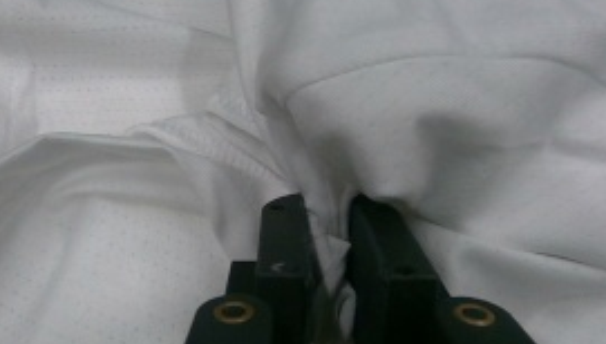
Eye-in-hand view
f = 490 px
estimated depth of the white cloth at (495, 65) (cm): 11.8
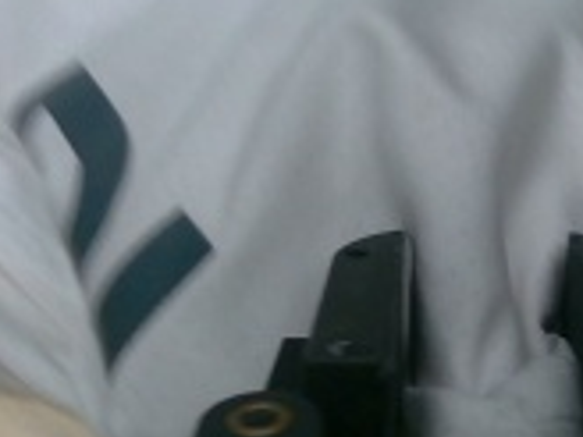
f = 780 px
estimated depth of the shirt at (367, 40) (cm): 14.8
